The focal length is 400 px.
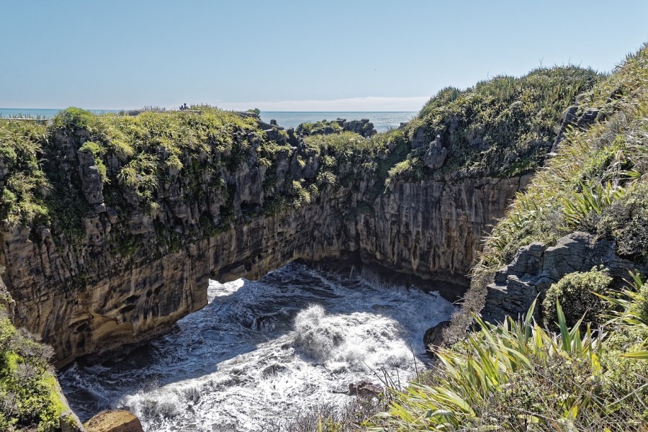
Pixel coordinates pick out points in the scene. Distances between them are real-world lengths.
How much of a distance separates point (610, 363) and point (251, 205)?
19.1m

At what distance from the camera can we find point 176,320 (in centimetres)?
2022

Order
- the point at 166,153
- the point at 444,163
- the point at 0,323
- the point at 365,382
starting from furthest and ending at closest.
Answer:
the point at 444,163 > the point at 166,153 > the point at 365,382 > the point at 0,323

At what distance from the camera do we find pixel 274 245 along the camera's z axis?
938 inches

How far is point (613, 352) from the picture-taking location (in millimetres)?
5262

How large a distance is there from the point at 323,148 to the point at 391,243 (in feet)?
25.9

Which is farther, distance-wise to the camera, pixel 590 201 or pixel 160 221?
pixel 160 221

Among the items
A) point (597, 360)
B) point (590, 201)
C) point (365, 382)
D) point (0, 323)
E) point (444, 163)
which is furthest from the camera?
point (444, 163)

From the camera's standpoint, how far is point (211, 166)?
2047cm

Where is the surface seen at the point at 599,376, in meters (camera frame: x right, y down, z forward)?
(3.46, 2.01, 5.04)

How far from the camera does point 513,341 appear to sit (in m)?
6.18

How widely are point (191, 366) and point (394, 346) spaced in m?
9.98

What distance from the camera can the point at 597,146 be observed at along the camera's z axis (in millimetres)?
11578

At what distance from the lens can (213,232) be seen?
66.2 feet

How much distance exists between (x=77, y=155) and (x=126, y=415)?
1036cm

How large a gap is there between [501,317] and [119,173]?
16.0m

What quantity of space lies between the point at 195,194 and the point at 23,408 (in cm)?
1200

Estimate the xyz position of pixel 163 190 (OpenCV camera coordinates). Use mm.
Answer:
(-7397, -1180, 18500)

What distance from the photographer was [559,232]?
28.7ft

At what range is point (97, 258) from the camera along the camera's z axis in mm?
16516

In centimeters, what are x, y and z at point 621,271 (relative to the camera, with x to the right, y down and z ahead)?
(522, 98, 703)

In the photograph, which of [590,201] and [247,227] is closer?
[590,201]

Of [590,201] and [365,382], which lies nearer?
[590,201]
